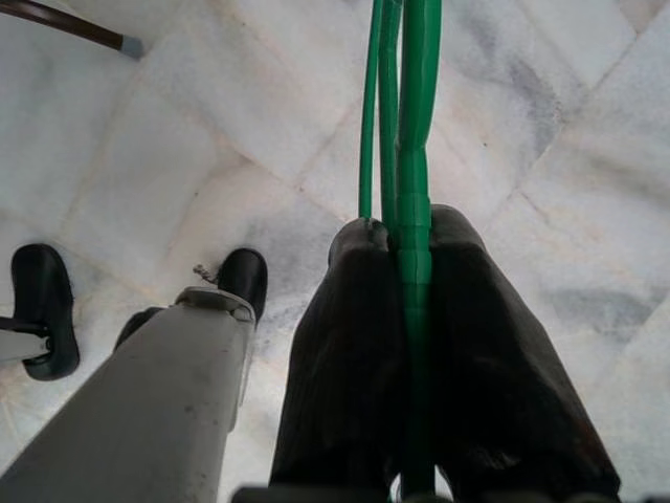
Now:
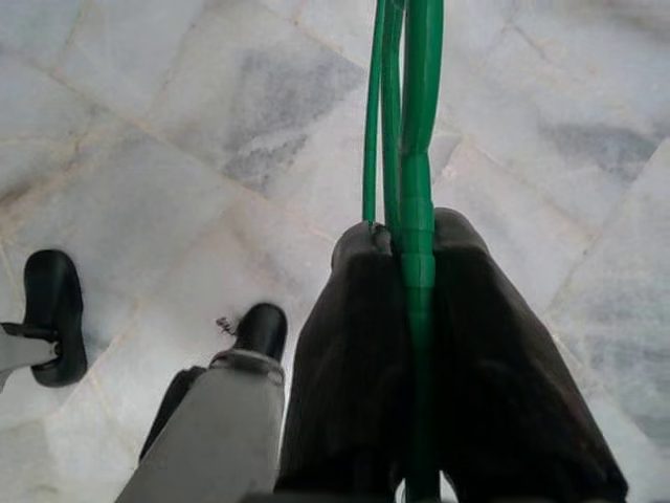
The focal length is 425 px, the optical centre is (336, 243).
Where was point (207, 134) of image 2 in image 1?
hidden
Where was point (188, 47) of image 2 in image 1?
[192, 215]
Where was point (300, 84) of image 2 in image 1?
[305, 253]
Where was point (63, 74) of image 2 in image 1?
[64, 242]
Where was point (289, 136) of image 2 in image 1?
[291, 306]
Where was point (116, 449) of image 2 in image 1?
out of view
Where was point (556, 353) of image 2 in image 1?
on the gripper
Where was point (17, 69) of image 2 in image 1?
[17, 237]
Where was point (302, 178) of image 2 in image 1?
hidden
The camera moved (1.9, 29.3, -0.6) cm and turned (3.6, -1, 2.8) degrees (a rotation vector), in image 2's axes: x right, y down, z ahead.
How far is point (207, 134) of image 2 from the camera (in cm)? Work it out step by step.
Same point in image 1: hidden, so can't triangulate
Estimated depth ≈ 62.1 cm
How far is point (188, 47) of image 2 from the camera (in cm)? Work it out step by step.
Same point in image 1: (192, 215)
Lens distortion: small
With the camera's turn undone = (192, 215) rotated by (-3.6, 1, -2.8) degrees = (200, 249)
Parallax in y = 249 - 47 = 202 px
Pixels from centre = 249 - 243 = 6 px
Depth = (focal length * move down - pixels from centre * move ahead) / parallax = (425 * 29.3 - 6 * (-0.6)) / 202 = (12452.5 - (-3.6)) / 202 = 12456.1 / 202 = 61.7 cm
